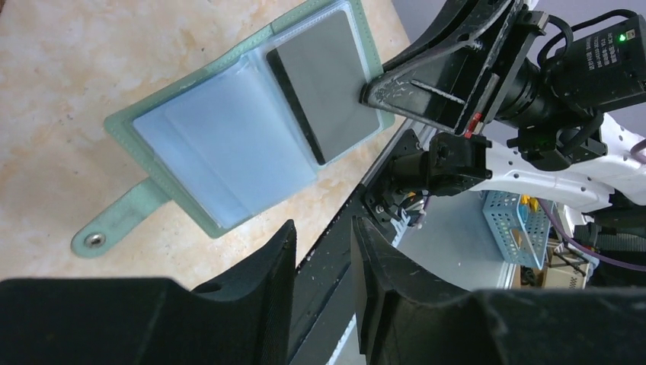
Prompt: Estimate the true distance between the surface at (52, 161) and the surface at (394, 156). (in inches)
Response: 17.6 in

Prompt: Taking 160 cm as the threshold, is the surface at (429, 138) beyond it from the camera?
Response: no

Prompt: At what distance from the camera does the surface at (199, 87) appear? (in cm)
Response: 16.4 cm

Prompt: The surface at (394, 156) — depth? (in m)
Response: 0.558 m

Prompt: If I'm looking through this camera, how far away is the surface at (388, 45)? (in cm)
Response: 60.3 cm

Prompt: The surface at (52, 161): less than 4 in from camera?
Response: no

